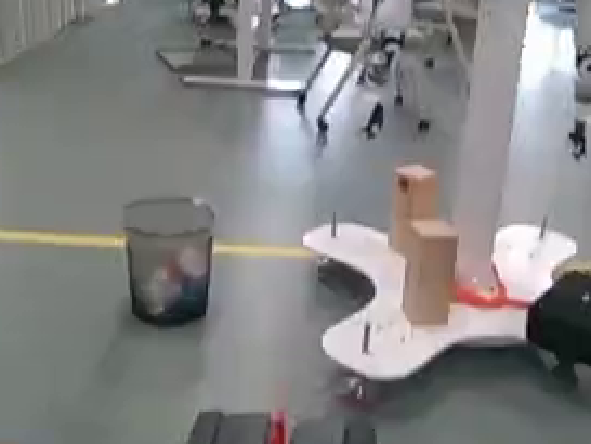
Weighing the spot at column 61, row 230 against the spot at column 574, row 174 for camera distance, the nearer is the spot at column 61, row 230.
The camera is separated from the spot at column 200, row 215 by 2.31 metres.
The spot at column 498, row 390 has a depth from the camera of 2.04 metres.
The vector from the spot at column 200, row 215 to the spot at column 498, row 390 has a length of 0.91 metres.
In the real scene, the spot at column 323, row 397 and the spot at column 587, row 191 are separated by 1.84 metres, point to point.
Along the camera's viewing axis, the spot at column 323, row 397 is 1.99 metres out.
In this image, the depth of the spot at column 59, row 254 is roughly 2.63 metres.
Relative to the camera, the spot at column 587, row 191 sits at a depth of 3.35 metres.
